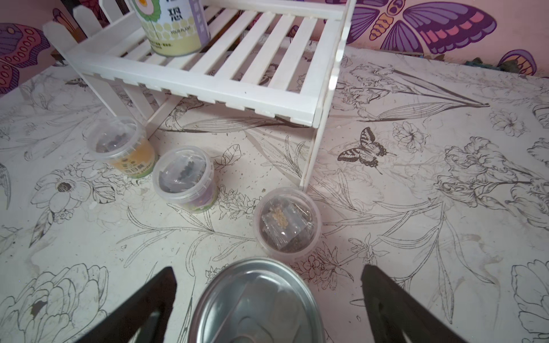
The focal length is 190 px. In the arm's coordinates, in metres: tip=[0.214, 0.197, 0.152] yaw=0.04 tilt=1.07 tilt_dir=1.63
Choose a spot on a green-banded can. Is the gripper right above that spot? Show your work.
Green-banded can: at (255, 302)
Going straight down, the gripper lands at: (272, 285)
Gap right in the image: about -0.010 m
Gap up in the image: about -0.009 m
Image right, in the arm's axes = (cos(yaw), sin(yaw)) = (cos(0.04), sin(0.04)) = (0.999, 0.040)
Image up, in the arm's axes = (-sin(yaw), cos(yaw)) = (-0.040, 0.999)
Move = gap right * image right + gap up * image up = -0.010 * (0.999, 0.040) + (-0.009) * (-0.040, 0.999) = (-0.010, -0.009) m
Target = tip + move = (0.214, 0.197) + (-0.010, -0.009) = (0.204, 0.188) m
Distance to move = sqrt((-0.010)^2 + (-0.009)^2) = 0.013 m
Lined up (within 0.02 m)? 0.013 < 0.02, so yes
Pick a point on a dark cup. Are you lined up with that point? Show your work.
Dark cup: at (184, 178)
Going straight down, the gripper lands at: (272, 285)
Gap right in the image: about -0.106 m
Gap up in the image: about 0.108 m
Image right, in the arm's axes = (cos(yaw), sin(yaw)) = (cos(0.04), sin(0.04)) = (0.999, 0.040)
Image up, in the arm's axes = (-sin(yaw), cos(yaw)) = (-0.040, 0.999)
Move = gap right * image right + gap up * image up = -0.106 * (0.999, 0.040) + 0.108 * (-0.040, 0.999) = (-0.110, 0.104) m
Target = tip + move = (0.214, 0.197) + (-0.110, 0.104) = (0.104, 0.301) m
Distance to move = sqrt((-0.110)^2 + 0.104^2) = 0.151 m
Lined up (within 0.02 m)? 0.151 >= 0.02, so no
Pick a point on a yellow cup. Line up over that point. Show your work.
Yellow cup: at (122, 148)
Going straight down, the gripper lands at: (272, 285)
Gap right in the image: about -0.194 m
Gap up in the image: about 0.147 m
Image right, in the arm's axes = (cos(yaw), sin(yaw)) = (cos(0.04), sin(0.04)) = (0.999, 0.040)
Image up, in the arm's axes = (-sin(yaw), cos(yaw)) = (-0.040, 0.999)
Move = gap right * image right + gap up * image up = -0.194 * (0.999, 0.040) + 0.147 * (-0.040, 0.999) = (-0.200, 0.139) m
Target = tip + move = (0.214, 0.197) + (-0.200, 0.139) = (0.014, 0.336) m
Distance to move = sqrt((-0.200)^2 + 0.139^2) = 0.244 m
Already lined up (within 0.02 m)? 0.244 >= 0.02, so no
